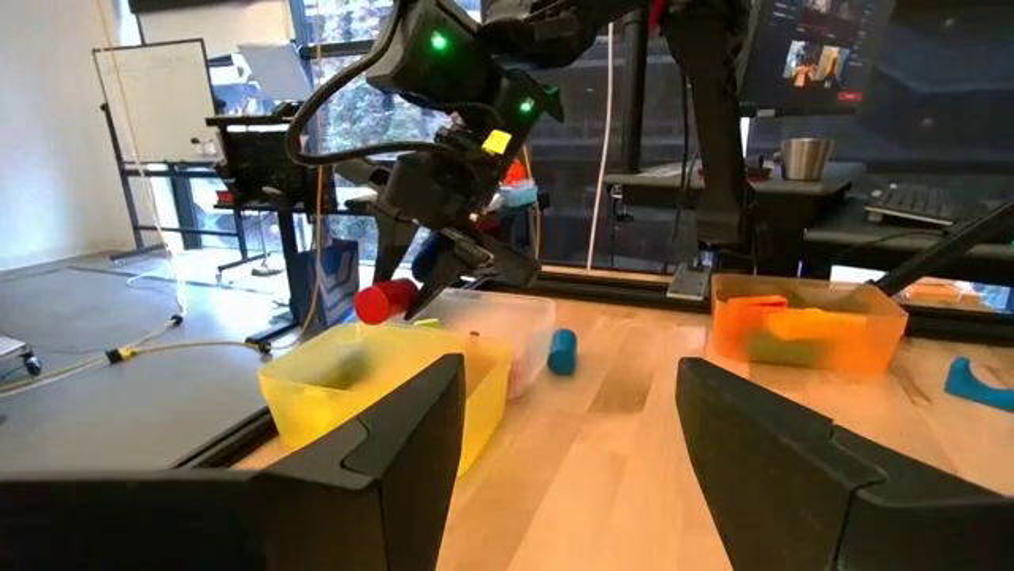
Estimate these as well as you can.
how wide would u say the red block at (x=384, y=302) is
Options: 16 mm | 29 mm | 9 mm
29 mm
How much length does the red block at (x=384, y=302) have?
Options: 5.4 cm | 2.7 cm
5.4 cm
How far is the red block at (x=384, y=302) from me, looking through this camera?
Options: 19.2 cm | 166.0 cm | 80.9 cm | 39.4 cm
39.4 cm
